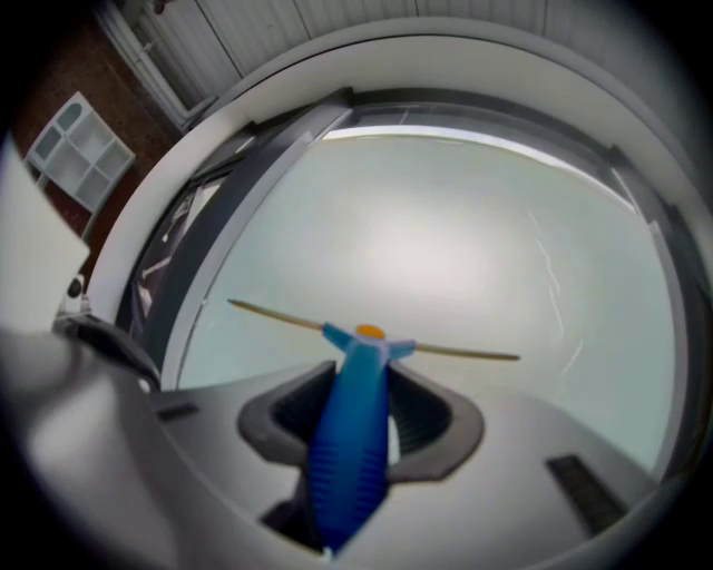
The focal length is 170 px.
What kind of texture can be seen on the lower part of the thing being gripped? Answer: It has rows of ridges running across it.
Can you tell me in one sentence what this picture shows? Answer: A wide-angle view from a gripper shows it holding a blue tool with a thin rod sticking out on each side, in front of a pale, glossy surface with a raised grey and white border.
What depth does the camera see the surface at column 207, row 277 at (millimeters)? Use a full sentence. Answer: The depth of the surface at column 207, row 277 is 375 millimetres.
how far the blue handle located at column 351, row 428 from the surface at column 425, row 176
I need it in millimeters. Use a full sentence. Answer: The blue handle located at column 351, row 428 and the surface at column 425, row 176 sit about 467 millimetres from each other.
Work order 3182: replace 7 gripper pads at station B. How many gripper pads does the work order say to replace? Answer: 7 gripper pads
Between the blue handle located at column 351, row 428 and the surface at column 425, row 176, what's closest to the camera? Use a full sentence. Answer: Of the blue handle located at column 351, row 428 and the surface at column 425, row 176, the one in front from the camera's view is the blue handle located at column 351, row 428.
Is the surface at column 488, row 364 at less than 100 millimetres from the camera? Yes or no? Answer: no
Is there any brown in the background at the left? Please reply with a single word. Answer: Yes
